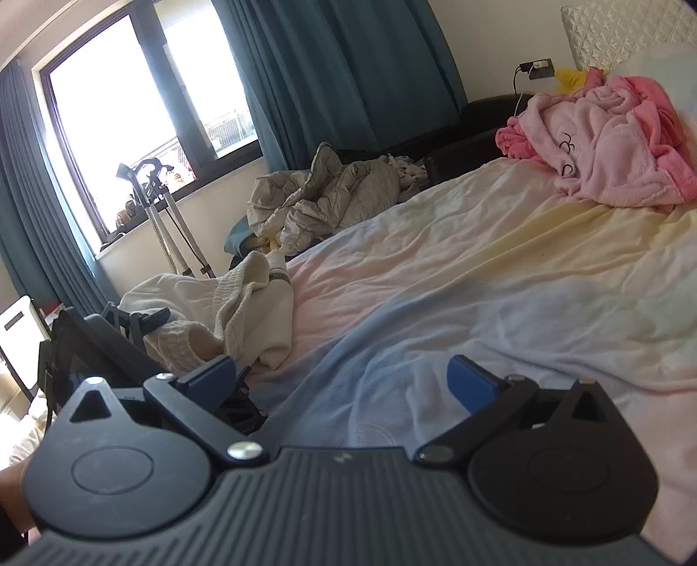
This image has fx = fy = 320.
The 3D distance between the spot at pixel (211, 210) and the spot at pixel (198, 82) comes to 77.9 cm.
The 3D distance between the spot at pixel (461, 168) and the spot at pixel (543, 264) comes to 81.5 cm.
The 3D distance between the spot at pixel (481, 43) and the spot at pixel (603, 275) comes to 161.0 cm.
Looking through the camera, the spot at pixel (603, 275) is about 28.7 cm away.
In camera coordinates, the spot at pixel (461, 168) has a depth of 105.7 cm.
